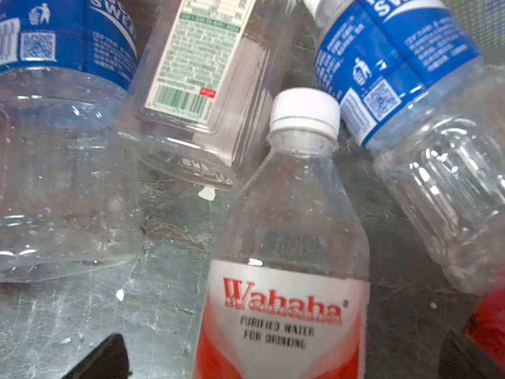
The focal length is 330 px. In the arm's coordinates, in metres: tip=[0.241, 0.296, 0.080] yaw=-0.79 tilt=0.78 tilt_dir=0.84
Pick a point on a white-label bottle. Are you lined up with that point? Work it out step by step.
White-label bottle: at (207, 47)
Where the gripper would land if lowered straight down: (277, 348)
Offset right in the image: about -0.027 m
Offset up in the image: about 0.103 m
Image right, in the arm's axes = (cos(yaw), sin(yaw)) = (cos(-0.79), sin(-0.79)) = (0.704, -0.710)
Image up, in the arm's axes = (-sin(yaw), cos(yaw)) = (0.710, 0.704)
Move = offset right * image right + offset up * image up = -0.027 * (0.704, -0.710) + 0.103 * (0.710, 0.704) = (0.054, 0.092) m
Goal = tip + move = (0.241, 0.296) + (0.054, 0.092) = (0.295, 0.388) m
Distance to move = sqrt(0.054^2 + 0.092^2) = 0.107 m
Lined up (within 0.02 m)? 0.107 >= 0.02, so no
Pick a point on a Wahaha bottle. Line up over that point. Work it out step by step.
Wahaha bottle: at (283, 337)
Where the gripper would land if lowered straight down: (277, 348)
Offset right in the image: about 0.002 m
Offset up in the image: about 0.004 m
Image right, in the arm's axes = (cos(yaw), sin(yaw)) = (cos(-0.79), sin(-0.79)) = (0.704, -0.710)
Image up, in the arm's axes = (-sin(yaw), cos(yaw)) = (0.710, 0.704)
Move = offset right * image right + offset up * image up = 0.002 * (0.704, -0.710) + 0.004 * (0.710, 0.704) = (0.004, 0.001) m
Goal = tip + move = (0.241, 0.296) + (0.004, 0.001) = (0.245, 0.297) m
Distance to move = sqrt(0.004^2 + 0.001^2) = 0.004 m
Already lined up (within 0.02 m)? 0.004 < 0.02, so yes
